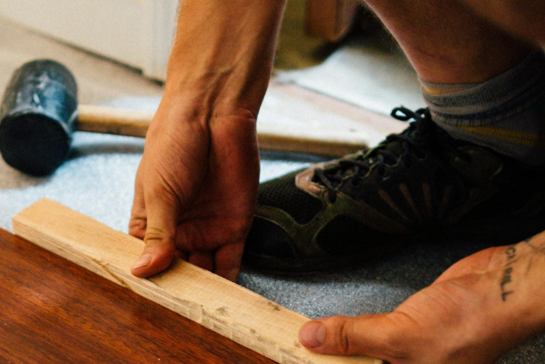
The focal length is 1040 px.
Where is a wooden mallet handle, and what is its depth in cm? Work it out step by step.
Pixel: (262, 131)
Endpoints: (77, 116), (368, 146)
Size in pixels = √((368 - 77)² + (146 - 116)²) = 293 px
Real size ≈ 26.1 cm
Depth = focal length × real size / size in pixels = 1040 × 26.1 / 293 = 92.6 cm
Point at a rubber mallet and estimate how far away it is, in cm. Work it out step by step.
Pixel: (63, 115)
Endpoints: (1, 115), (368, 144)
Size in pixels = √((368 - 1)² + (144 - 115)²) = 368 px
Real size ≈ 32.1 cm
Depth = focal length × real size / size in pixels = 1040 × 32.1 / 368 = 90.7 cm
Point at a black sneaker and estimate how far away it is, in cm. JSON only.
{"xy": [406, 198], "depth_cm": 74.5}
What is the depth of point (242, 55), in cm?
71.8
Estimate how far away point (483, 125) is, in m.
0.732
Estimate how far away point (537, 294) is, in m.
0.555
